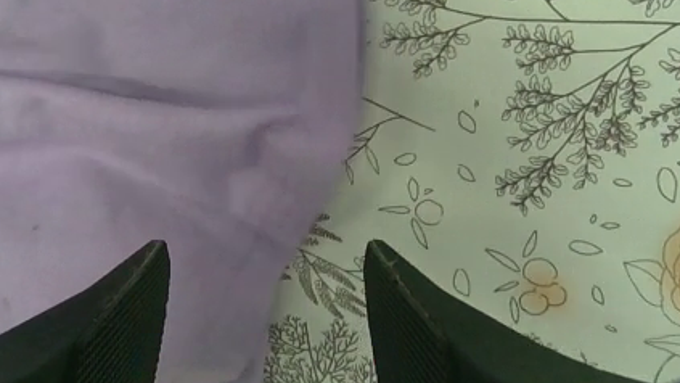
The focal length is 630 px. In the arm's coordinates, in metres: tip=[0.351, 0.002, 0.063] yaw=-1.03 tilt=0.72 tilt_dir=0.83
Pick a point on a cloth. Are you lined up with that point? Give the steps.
Cloth: at (61, 20)
Spot straight below the gripper: (307, 203)
Error right in the image ≈ -0.079 m
Error up in the image ≈ 0.057 m
Image right, in the arm's axes = (cos(yaw), sin(yaw)) = (cos(-1.03), sin(-1.03)) = (0.515, -0.857)
Image up, in the arm's axes = (-sin(yaw), cos(yaw)) = (0.857, 0.515)
Move = error right × image right + error up × image up = -0.079 × (0.515, -0.857) + 0.057 × (0.857, 0.515) = (0.008, 0.097) m
Goal = tip + move = (0.351, 0.002) + (0.008, 0.097) = (0.359, 0.099) m
Distance to move = √(0.008² + 0.097²) = 0.097 m
Lined up (within 0.02 m)? 0.097 ≥ 0.02, so no
